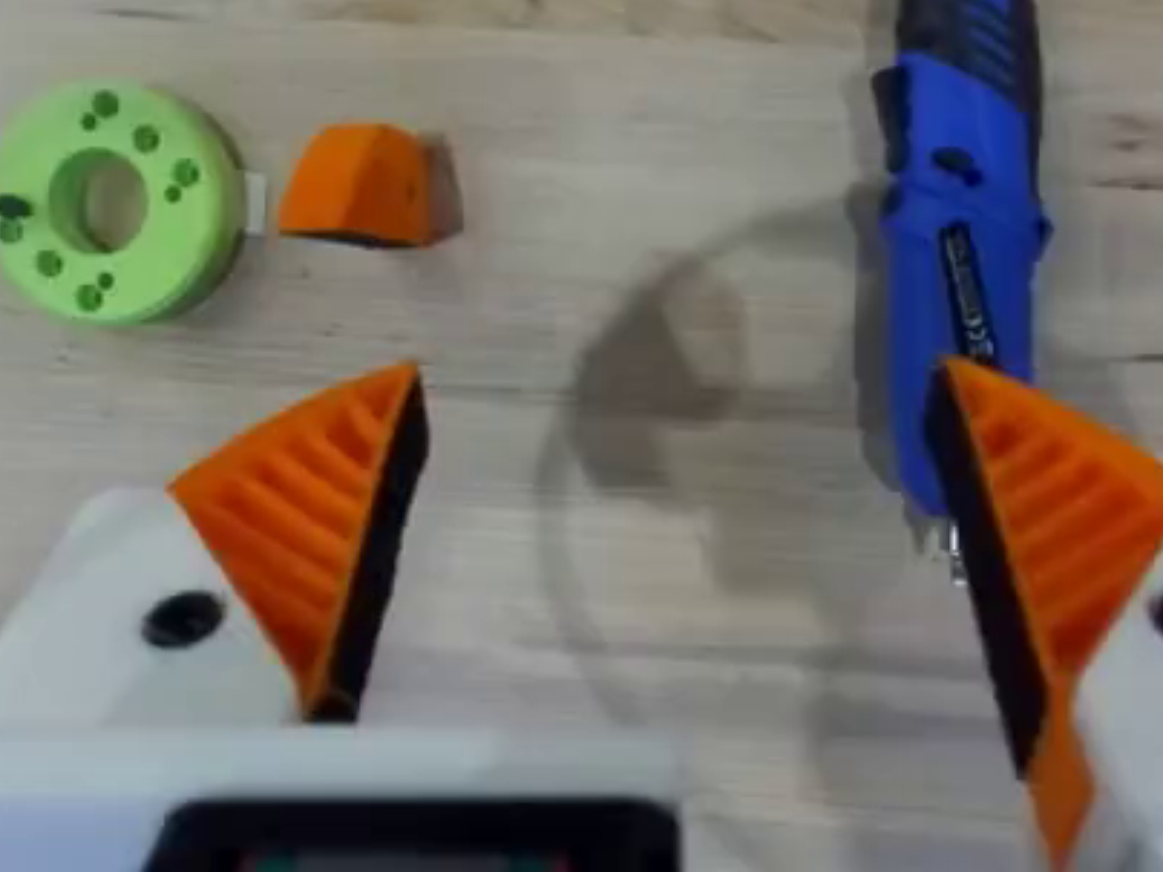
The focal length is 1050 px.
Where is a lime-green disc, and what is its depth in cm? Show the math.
Location: (87, 125)
Opposite edges: (115, 82), (115, 323)
Size in the image = 323 - 82 = 241 px
Real size ≈ 8.6 cm
Distance = focal length · real size / size in the image = 1050 · 8.6 / 241 = 37.5 cm
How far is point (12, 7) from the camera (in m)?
0.397
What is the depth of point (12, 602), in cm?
40.6
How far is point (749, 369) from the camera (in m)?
0.383
